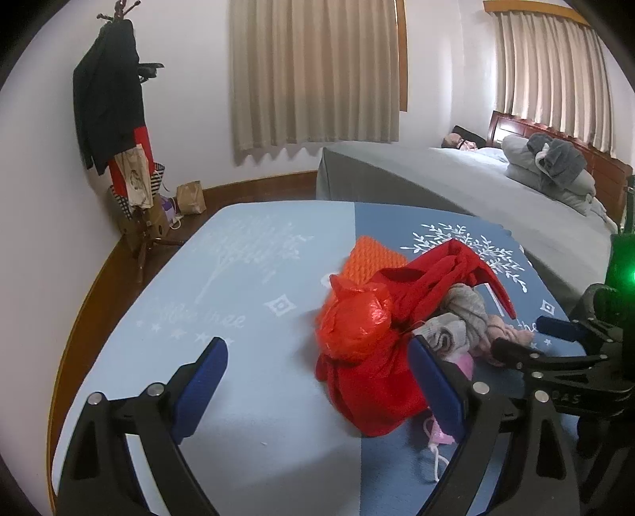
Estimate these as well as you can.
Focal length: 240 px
> Can you tell me which is farther away, the spot at [152, 212] or the spot at [454, 349]?
[A] the spot at [454, 349] [B] the spot at [152, 212]
B
> Which has the lower depth value, the spot at [256, 95] or the spot at [512, 280]?
[A] the spot at [256, 95] [B] the spot at [512, 280]
B
> What distance separates the spot at [287, 91] from the camera?
[A] 1.55 metres [B] 0.60 metres [C] 0.37 metres [D] 0.96 metres
A
> Give me the range from the camera to the spot at [129, 256].
[A] 1.25 metres [B] 0.26 metres [C] 0.57 metres [D] 0.12 metres
A
> What's the camera depth reading for the spot at [368, 293]?
[A] 0.29 metres [B] 0.16 metres
B
